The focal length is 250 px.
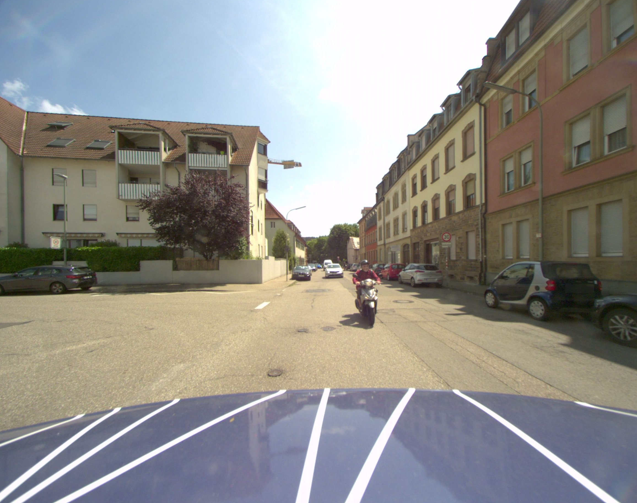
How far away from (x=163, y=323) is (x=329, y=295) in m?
7.23

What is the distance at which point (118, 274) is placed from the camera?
16825 millimetres

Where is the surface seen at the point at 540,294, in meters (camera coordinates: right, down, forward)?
(5.57, 1.09, 6.01)

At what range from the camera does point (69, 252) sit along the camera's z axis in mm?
16889

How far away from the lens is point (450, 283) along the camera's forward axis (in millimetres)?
16574

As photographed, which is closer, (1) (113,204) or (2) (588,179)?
(2) (588,179)

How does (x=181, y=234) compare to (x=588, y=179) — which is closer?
(x=588, y=179)

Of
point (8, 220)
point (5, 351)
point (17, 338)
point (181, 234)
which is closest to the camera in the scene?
point (5, 351)

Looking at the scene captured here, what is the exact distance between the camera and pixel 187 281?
17.8 m

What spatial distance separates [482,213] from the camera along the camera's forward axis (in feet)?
47.6

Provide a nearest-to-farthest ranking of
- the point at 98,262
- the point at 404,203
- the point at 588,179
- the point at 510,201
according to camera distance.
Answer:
1. the point at 588,179
2. the point at 510,201
3. the point at 98,262
4. the point at 404,203

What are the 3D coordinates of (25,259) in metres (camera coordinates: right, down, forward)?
(-18.03, 0.55, 16.19)

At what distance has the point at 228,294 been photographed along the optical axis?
13678 millimetres

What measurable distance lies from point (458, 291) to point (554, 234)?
474 centimetres

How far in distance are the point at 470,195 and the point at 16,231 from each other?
3209 cm

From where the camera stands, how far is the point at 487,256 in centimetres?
1403

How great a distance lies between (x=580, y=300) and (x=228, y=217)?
636 inches

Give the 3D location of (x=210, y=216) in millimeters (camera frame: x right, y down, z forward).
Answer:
(-7120, -2264, 17007)

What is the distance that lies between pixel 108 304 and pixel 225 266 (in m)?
7.63

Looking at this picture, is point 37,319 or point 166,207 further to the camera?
point 166,207

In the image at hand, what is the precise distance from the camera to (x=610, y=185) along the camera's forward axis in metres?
7.98

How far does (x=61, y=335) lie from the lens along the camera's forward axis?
6083 mm

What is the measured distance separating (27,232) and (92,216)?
445cm
